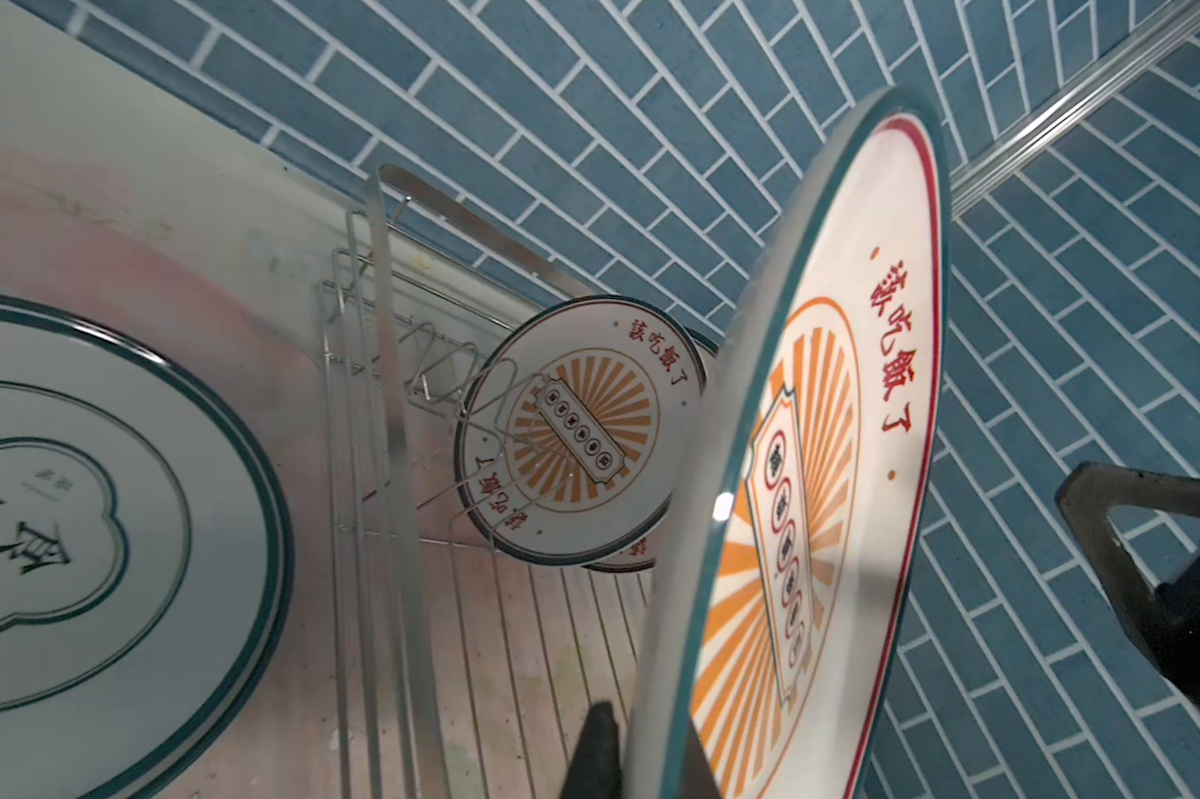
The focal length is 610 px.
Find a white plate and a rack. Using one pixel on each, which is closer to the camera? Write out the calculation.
White plate: at (580, 405), depth: about 42.6 cm
Rack: at (483, 645), depth: about 37.6 cm
Depths: 37.6 < 42.6
Closer: rack
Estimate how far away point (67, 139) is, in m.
0.35
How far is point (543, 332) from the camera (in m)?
0.46
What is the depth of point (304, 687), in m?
0.28
